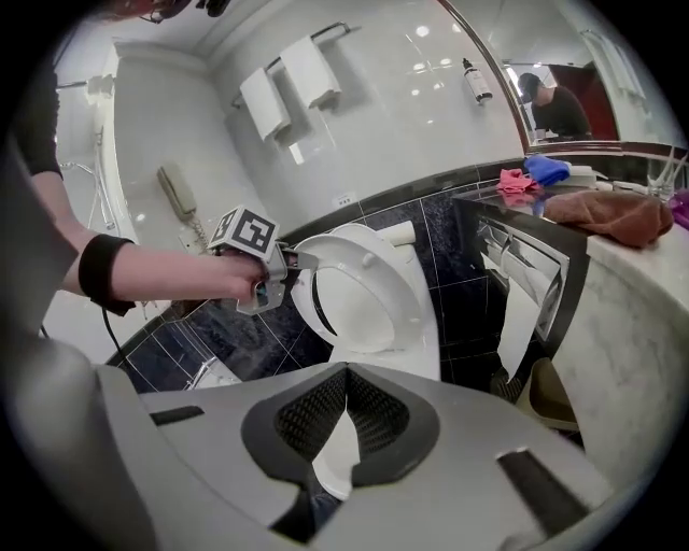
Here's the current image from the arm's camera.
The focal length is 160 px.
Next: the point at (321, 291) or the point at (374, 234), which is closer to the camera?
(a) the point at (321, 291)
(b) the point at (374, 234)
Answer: (b) the point at (374, 234)
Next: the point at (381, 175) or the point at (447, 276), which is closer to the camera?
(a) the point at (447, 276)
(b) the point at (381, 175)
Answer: (b) the point at (381, 175)
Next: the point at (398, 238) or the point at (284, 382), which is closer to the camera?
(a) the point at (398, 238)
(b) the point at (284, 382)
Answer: (b) the point at (284, 382)
